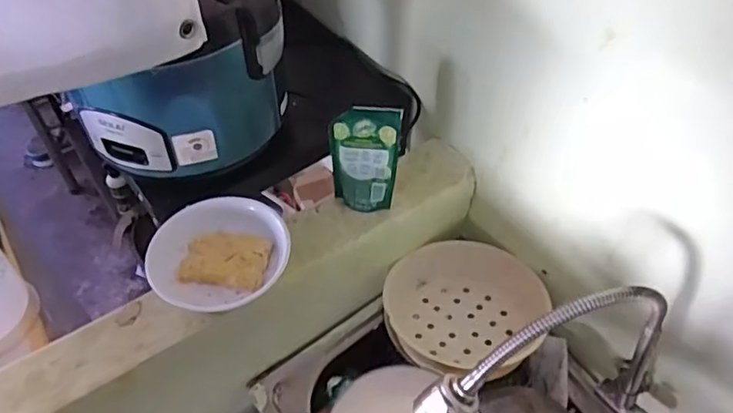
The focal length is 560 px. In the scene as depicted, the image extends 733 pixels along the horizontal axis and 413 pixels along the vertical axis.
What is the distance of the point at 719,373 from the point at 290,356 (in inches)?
21.20

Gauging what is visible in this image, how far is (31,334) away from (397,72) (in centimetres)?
65.0

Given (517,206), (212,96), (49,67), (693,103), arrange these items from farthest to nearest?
(517,206)
(212,96)
(693,103)
(49,67)

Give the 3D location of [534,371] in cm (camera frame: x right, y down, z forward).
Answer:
(24.1, 23.5, 80.4)

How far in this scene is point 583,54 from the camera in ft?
1.814

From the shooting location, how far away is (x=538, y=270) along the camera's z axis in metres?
0.783

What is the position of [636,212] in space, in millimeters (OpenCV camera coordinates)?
(289, 6, 601)

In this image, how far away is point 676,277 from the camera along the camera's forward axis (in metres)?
0.597

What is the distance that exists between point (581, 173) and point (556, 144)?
0.145ft

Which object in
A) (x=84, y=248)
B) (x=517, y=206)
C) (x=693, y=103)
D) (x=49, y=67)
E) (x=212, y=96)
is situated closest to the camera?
(x=49, y=67)

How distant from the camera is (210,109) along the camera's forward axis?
69.1cm

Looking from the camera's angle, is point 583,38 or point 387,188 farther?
point 387,188

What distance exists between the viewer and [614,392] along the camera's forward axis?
69.2 centimetres

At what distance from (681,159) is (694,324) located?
0.191m

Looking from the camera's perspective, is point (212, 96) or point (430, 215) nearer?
point (212, 96)

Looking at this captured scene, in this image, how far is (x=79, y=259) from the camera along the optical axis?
1824mm

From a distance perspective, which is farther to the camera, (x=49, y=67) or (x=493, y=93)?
(x=493, y=93)

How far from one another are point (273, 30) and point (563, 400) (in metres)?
0.598

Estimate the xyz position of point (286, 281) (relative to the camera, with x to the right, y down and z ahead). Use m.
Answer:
(-0.099, 0.093, 0.693)

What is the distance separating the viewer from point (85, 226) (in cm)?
191.9

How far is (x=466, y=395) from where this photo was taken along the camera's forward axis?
0.521 meters

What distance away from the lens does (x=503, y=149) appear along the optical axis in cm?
73.2

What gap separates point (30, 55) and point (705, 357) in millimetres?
697
